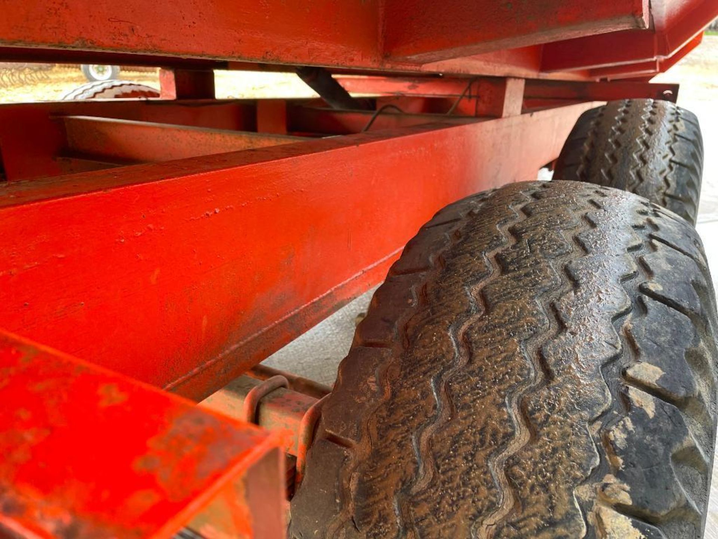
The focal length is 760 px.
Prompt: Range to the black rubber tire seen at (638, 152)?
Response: 6.5 feet

